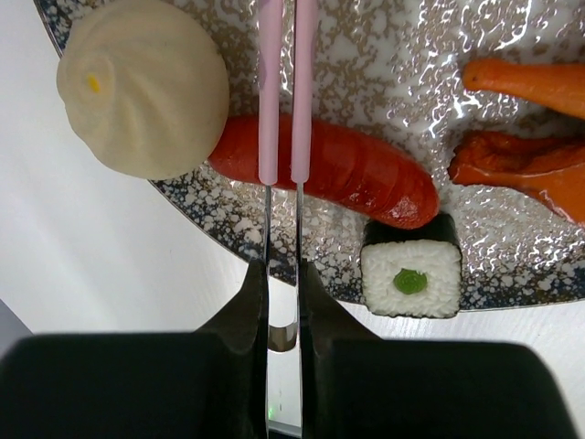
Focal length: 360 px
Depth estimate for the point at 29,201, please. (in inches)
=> 9.2 inches
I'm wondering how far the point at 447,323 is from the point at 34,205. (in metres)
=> 0.278 metres
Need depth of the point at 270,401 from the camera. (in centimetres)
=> 35.8 centimetres
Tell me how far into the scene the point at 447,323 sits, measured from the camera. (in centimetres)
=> 21.4 centimetres
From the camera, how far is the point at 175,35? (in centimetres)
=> 10.6 centimetres
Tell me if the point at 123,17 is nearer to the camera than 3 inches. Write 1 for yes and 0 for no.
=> 0
